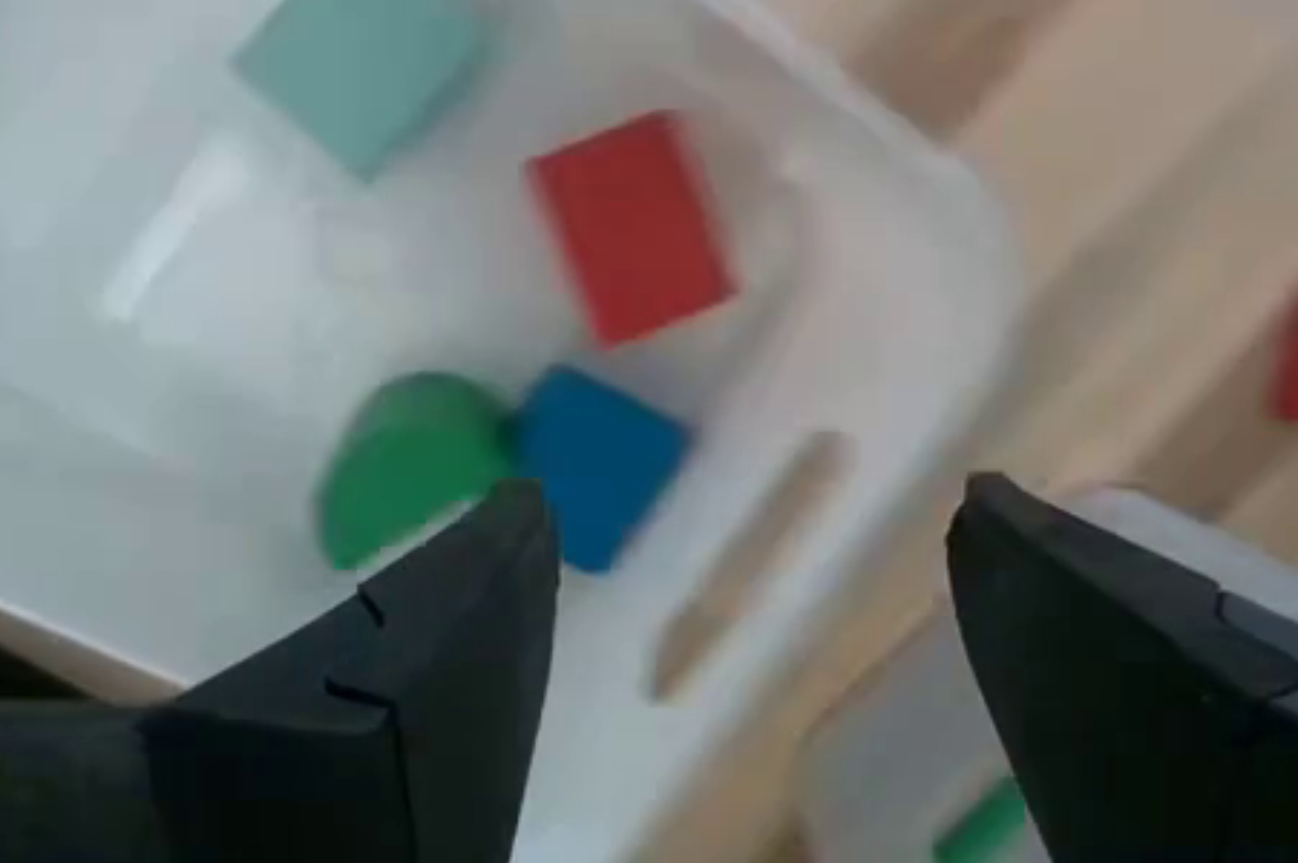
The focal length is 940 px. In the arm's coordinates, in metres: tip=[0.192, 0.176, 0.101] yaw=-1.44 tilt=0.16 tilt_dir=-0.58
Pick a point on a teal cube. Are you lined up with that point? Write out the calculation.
Teal cube: pixel (361, 44)
Spot straight below the gripper: (663, 346)
Error right in the picture ≈ -0.059 m
Error up in the picture ≈ 0.063 m
Picture right, in the arm's axes = (cos(yaw), sin(yaw)) = (cos(-1.44), sin(-1.44)) = (0.130, -0.991)
Picture up, in the arm's axes = (-sin(yaw), cos(yaw)) = (0.991, 0.130)
Move = error right × picture right + error up × picture up = -0.059 × (0.130, -0.991) + 0.063 × (0.991, 0.130) = (0.055, 0.067) m
Goal = tip + move = (0.192, 0.176) + (0.055, 0.067) = (0.247, 0.243) m
Distance to move = √(0.055² + 0.067²) = 0.087 m
Lined up (within 0.02 m)? 0.087 ≥ 0.02, so no
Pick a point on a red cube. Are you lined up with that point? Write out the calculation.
Red cube: pixel (631, 222)
Spot straight below the gripper: (663, 346)
Error right in the picture ≈ -0.009 m
Error up in the picture ≈ 0.029 m
Picture right, in the arm's axes = (cos(yaw), sin(yaw)) = (cos(-1.44), sin(-1.44)) = (0.130, -0.991)
Picture up, in the arm's axes = (-sin(yaw), cos(yaw)) = (0.991, 0.130)
Move = error right × picture right + error up × picture up = -0.009 × (0.130, -0.991) + 0.029 × (0.991, 0.130) = (0.028, 0.013) m
Goal = tip + move = (0.192, 0.176) + (0.028, 0.013) = (0.220, 0.189) m
Distance to move = √(0.028² + 0.013²) = 0.031 m
Lined up (within 0.02 m)? 0.031 ≥ 0.02, so no
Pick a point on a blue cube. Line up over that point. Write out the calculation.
Blue cube: pixel (594, 458)
Spot straight below the gripper: (663, 346)
Error right in the picture ≈ -0.016 m
Error up in the picture ≈ -0.018 m
Picture right, in the arm's axes = (cos(yaw), sin(yaw)) = (cos(-1.44), sin(-1.44)) = (0.130, -0.991)
Picture up, in the arm's axes = (-sin(yaw), cos(yaw)) = (0.991, 0.130)
Move = error right × picture right + error up × picture up = -0.016 × (0.130, -0.991) + (-0.018) × (0.991, 0.130) = (-0.020, 0.014) m
Goal = tip + move = (0.192, 0.176) + (-0.020, 0.014) = (0.172, 0.190) m
Distance to move = √((-0.020)² + 0.014²) = 0.024 m
Lined up before the move (within 0.02 m)? 0.024 ≥ 0.02, so no
